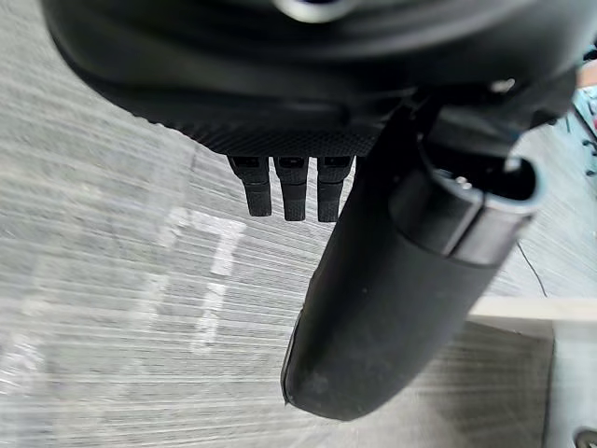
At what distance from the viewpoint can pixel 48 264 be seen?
0.45m

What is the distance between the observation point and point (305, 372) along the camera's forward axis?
69mm

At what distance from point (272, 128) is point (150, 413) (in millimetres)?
621

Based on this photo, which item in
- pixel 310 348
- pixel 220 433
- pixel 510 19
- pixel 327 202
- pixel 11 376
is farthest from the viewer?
pixel 220 433

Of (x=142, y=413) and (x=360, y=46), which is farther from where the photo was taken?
(x=142, y=413)

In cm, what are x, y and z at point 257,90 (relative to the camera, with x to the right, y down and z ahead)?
(-0.9, -2.5, 4.8)

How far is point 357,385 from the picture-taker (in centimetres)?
6.5

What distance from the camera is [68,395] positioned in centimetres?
44.3

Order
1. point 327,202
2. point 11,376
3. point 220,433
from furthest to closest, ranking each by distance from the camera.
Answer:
point 220,433, point 11,376, point 327,202

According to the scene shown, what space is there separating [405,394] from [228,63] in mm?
982

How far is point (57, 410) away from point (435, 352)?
2.055ft

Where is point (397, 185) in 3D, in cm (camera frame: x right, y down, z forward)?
(1.4, -0.9, 4.7)

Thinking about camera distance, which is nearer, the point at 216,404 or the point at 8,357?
the point at 8,357

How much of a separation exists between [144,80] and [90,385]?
0.60m

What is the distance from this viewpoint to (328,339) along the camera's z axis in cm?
6.1

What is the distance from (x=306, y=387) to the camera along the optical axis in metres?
0.07

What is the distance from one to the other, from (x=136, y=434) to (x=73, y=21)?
0.64 meters

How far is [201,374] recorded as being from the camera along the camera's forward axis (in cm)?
54.6

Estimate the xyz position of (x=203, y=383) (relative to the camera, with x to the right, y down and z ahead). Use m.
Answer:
(-0.214, 0.288, 0.547)

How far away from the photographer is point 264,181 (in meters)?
0.14

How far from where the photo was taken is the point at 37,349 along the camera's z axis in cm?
43.0

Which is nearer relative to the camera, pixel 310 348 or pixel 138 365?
pixel 310 348

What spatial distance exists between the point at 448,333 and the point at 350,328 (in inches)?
0.80
